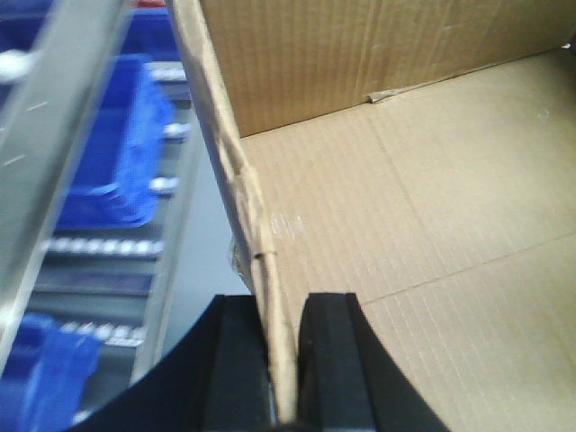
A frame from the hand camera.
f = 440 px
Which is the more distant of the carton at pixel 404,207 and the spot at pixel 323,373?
the carton at pixel 404,207
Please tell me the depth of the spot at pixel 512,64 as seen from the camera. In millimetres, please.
364 millimetres
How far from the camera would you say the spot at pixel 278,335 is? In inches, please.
3.5 inches
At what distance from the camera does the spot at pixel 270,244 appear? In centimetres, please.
10.1 centimetres
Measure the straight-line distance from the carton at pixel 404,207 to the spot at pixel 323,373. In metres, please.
0.247 metres
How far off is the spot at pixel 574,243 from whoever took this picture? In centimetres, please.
30.3 centimetres
